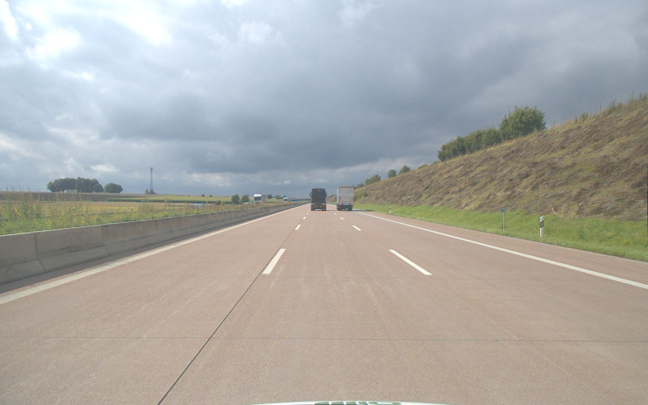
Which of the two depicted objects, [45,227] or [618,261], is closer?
[45,227]

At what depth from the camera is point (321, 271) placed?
11923 millimetres

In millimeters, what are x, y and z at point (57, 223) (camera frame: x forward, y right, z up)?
(12819, -6395, -557)

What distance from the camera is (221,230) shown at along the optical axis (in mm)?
27267

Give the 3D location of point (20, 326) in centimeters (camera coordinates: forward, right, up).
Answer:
(665, -377, -148)

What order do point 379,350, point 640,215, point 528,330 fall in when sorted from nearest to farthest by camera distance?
point 379,350 → point 528,330 → point 640,215

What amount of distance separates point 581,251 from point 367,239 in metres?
7.89

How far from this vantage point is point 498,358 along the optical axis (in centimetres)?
534

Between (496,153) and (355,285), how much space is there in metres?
66.5

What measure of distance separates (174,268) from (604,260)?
443 inches

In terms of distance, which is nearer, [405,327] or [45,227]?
[405,327]

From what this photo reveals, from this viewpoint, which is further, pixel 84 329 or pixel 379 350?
pixel 84 329

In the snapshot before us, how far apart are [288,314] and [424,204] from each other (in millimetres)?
67627

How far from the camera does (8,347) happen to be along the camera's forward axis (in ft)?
18.5

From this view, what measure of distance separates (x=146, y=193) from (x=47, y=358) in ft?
47.1

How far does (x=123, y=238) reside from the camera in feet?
53.3

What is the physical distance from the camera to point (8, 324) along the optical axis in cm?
668

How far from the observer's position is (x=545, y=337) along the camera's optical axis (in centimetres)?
630

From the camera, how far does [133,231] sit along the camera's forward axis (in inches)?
675

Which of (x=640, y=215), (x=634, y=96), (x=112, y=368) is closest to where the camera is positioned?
(x=112, y=368)

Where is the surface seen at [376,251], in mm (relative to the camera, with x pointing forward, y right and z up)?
(16785, 1463, -1541)

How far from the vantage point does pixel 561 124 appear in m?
59.2

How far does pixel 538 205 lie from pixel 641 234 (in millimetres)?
14338
